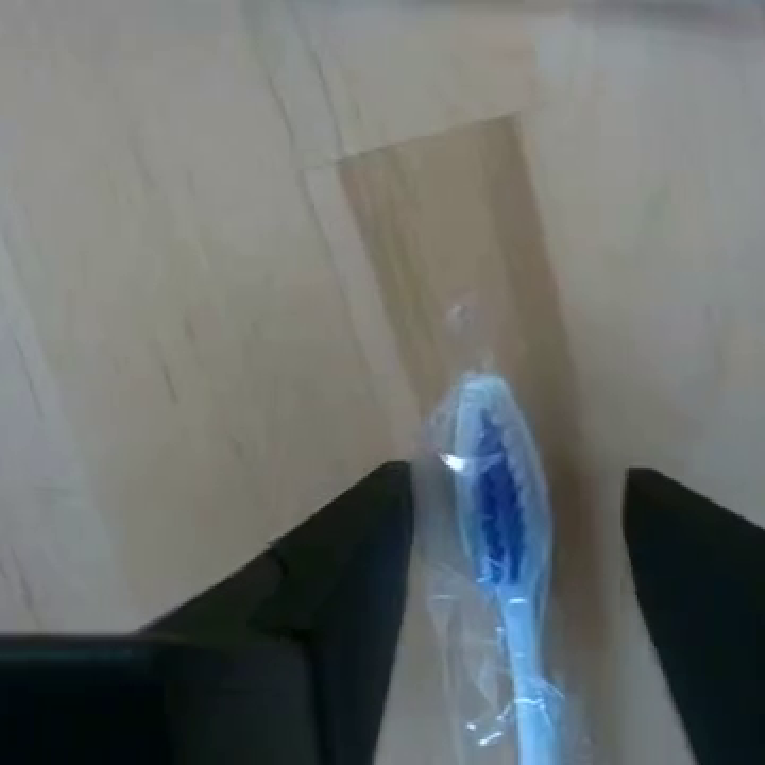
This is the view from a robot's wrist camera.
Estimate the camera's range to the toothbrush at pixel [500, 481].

Looks like 10 cm.

